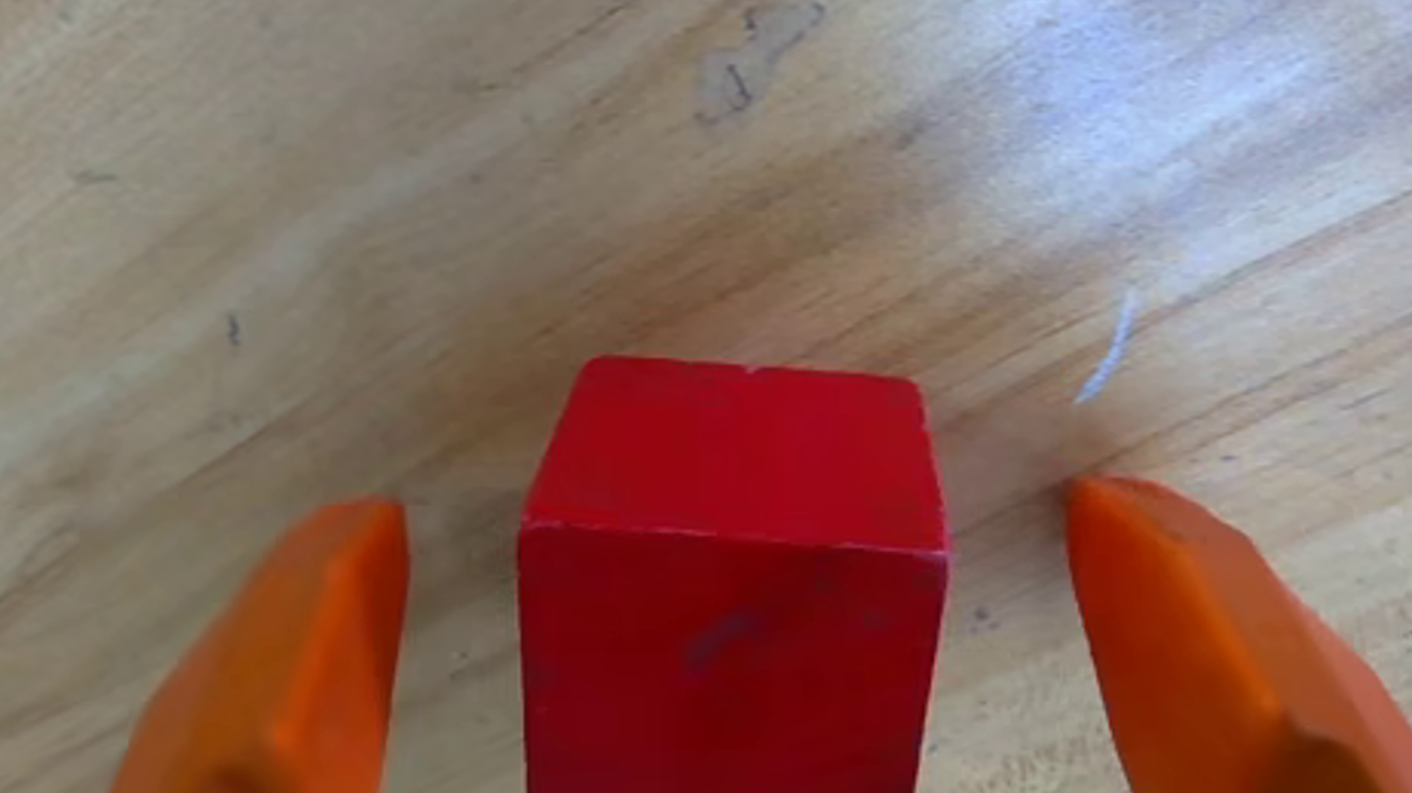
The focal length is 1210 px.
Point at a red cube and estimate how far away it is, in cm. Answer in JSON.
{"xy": [733, 540], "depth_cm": 10.6}
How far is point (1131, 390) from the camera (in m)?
0.141
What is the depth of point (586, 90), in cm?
13.2
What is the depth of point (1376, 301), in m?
0.134
